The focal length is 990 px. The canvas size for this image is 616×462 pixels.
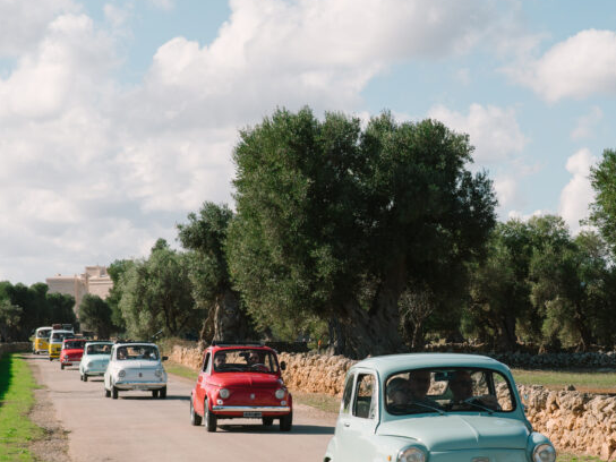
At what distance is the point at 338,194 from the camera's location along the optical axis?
1408 inches

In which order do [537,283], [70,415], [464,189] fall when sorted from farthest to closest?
1. [537,283]
2. [464,189]
3. [70,415]

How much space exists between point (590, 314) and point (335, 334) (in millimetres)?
32750

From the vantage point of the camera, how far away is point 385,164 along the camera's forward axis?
3692 centimetres

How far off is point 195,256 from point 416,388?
183ft

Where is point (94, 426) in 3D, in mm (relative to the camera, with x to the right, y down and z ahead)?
(-4748, 4343, 21863)

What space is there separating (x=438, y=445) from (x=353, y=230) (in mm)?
26793

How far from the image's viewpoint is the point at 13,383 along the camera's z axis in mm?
39562

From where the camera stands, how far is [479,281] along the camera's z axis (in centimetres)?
6979

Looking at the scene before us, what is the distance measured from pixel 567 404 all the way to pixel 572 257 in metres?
54.3

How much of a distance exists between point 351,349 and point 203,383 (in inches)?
810

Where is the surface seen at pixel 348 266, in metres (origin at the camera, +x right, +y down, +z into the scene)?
(1.42, 1.27, 35.19)

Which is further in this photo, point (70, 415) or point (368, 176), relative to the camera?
point (368, 176)

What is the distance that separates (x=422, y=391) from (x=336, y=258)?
2453 centimetres

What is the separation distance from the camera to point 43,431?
2047 centimetres

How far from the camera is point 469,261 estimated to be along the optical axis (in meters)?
40.5

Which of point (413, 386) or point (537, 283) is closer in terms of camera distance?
point (413, 386)

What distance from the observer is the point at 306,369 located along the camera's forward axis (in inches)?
1407

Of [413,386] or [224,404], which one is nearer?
[413,386]

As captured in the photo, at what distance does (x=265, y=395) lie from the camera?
20640 mm

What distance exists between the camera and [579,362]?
63.5 meters

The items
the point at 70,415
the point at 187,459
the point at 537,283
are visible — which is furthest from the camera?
the point at 537,283

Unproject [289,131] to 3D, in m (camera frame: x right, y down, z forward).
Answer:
(-0.68, -3.56, 36.17)
